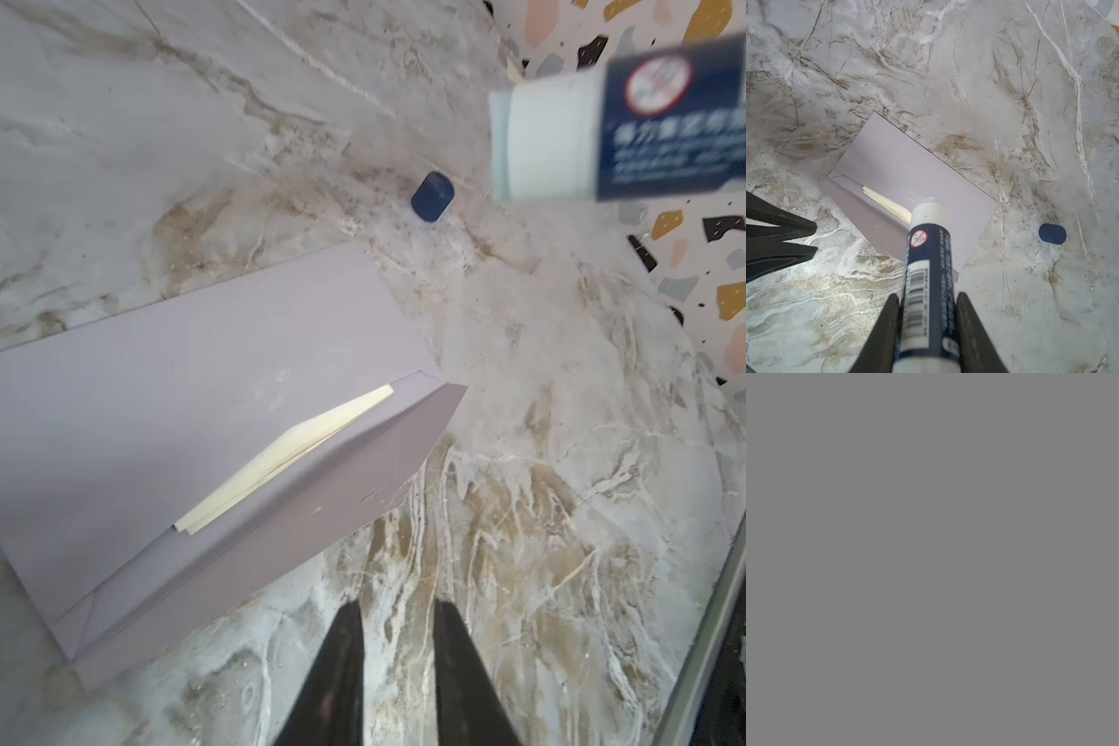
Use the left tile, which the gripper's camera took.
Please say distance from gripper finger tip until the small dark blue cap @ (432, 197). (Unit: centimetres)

I'd put it at 29.1 centimetres.

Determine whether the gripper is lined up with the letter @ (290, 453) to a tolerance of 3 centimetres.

nope

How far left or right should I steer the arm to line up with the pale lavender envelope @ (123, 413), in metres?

Estimate: 0.117 metres to the left.

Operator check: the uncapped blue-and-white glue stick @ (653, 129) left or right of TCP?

Hmm, right.

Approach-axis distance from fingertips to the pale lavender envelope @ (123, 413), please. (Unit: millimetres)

About 96 millimetres, forward only.

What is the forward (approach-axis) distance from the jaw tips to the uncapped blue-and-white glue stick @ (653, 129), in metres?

Close to 0.027 metres.

